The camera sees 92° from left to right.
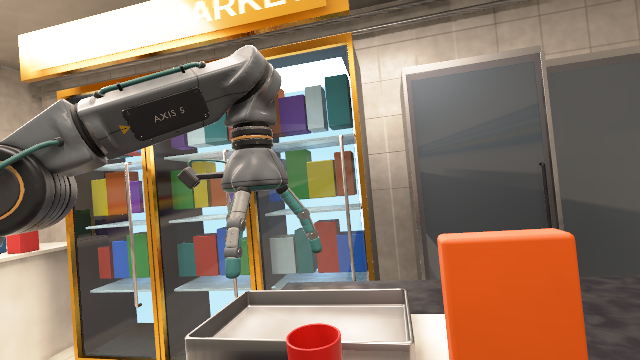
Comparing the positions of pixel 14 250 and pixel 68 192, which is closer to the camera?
pixel 68 192

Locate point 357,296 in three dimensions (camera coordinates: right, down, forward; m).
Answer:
(0.098, 0.305, 0.812)

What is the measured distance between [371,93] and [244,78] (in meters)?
3.24

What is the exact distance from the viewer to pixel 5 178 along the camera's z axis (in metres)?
0.32

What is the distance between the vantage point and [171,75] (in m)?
0.42

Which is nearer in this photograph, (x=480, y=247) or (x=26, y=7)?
(x=480, y=247)

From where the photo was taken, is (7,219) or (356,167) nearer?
(7,219)

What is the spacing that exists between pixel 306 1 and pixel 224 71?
5.616 ft

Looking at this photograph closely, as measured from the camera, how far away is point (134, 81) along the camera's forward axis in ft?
1.30

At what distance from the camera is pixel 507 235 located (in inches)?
16.10

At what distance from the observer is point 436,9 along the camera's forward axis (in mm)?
3318

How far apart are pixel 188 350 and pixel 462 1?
12.712 feet

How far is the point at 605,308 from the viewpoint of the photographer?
69.1 centimetres

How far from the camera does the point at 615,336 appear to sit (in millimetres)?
576

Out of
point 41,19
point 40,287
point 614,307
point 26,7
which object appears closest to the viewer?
point 614,307

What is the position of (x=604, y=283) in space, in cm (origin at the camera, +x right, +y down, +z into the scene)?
(76.6, 27.9, 83.4)

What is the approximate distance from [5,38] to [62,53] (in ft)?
7.21

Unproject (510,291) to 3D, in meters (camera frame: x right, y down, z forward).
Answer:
(0.247, 0.145, 0.402)

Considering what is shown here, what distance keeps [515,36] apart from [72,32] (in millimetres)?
3904

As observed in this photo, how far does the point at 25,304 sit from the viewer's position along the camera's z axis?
8.490 feet

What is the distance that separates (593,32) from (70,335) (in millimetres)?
5765

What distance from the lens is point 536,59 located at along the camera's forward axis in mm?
1960

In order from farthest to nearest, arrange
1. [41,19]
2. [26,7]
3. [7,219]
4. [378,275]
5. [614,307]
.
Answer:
[41,19] → [26,7] → [378,275] → [614,307] → [7,219]
